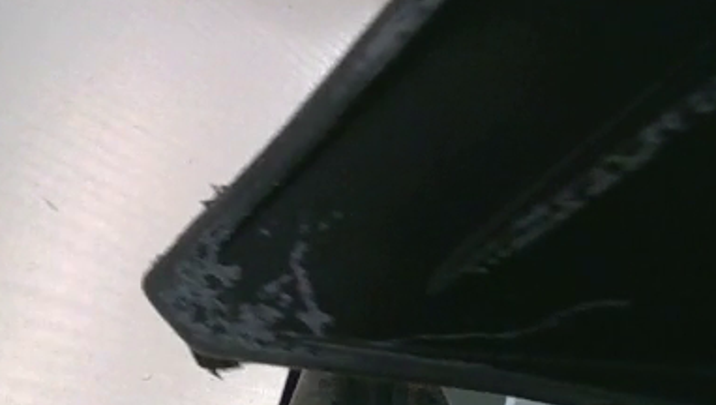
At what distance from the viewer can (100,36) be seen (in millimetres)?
241

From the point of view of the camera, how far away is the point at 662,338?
0.08 meters

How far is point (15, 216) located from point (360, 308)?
6.35 inches

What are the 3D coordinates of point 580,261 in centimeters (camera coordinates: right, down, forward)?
(2.2, 0.6, 7.9)

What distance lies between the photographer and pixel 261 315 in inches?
3.75

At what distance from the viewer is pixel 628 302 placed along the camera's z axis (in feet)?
0.26

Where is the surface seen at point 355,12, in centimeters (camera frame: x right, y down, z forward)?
(-0.1, -7.2, 31.2)

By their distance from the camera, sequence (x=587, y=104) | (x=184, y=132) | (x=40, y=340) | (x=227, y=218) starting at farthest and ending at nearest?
1. (x=184, y=132)
2. (x=40, y=340)
3. (x=227, y=218)
4. (x=587, y=104)

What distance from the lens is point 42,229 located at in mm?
226

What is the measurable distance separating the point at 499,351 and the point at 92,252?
17.6 centimetres

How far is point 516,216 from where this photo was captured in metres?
0.08

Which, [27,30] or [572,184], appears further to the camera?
[27,30]

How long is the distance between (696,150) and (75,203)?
19.8cm

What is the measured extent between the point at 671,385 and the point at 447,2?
44mm

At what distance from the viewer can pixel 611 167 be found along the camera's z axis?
72 millimetres

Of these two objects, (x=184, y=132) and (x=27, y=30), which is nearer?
(x=27, y=30)

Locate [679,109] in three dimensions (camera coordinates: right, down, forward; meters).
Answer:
(0.027, -0.008, 0.067)

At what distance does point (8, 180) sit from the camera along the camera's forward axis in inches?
8.69

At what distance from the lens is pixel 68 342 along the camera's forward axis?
0.754ft

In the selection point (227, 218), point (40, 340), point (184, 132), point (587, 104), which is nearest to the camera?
point (587, 104)

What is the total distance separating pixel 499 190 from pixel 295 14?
0.742ft

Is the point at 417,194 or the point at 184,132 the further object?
the point at 184,132
